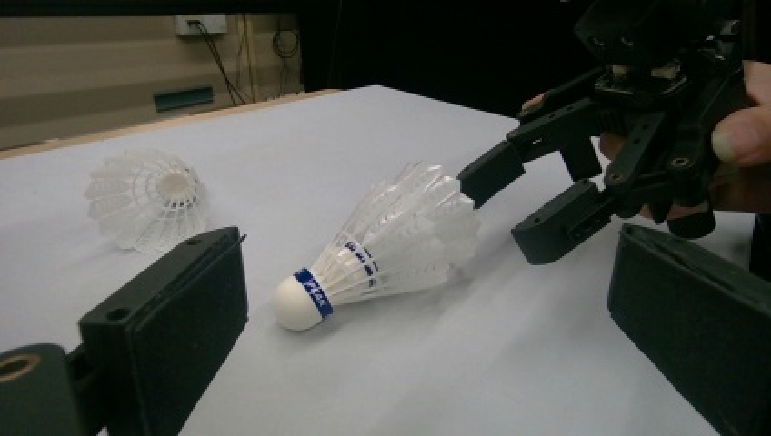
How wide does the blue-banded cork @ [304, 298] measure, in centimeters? That'd be about 2.7 centimeters.
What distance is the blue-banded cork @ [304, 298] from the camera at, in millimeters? 186 millimeters, roughly.
